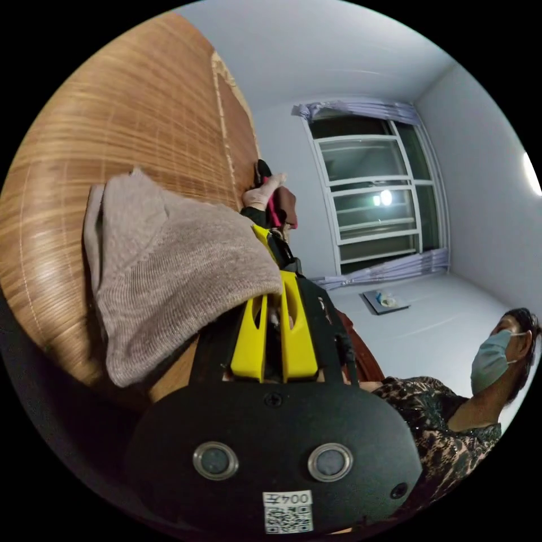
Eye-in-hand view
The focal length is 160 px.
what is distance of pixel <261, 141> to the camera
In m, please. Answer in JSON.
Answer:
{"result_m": 2.00}
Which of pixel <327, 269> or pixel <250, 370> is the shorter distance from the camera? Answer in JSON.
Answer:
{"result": "pixel <250, 370>"}
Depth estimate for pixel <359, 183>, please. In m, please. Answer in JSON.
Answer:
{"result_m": 2.06}
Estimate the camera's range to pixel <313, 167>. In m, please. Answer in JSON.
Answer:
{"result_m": 2.05}
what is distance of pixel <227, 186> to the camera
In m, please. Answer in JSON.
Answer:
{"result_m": 0.57}
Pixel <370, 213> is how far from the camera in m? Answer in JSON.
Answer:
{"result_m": 2.17}
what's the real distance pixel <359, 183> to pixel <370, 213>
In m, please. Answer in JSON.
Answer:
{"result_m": 0.50}
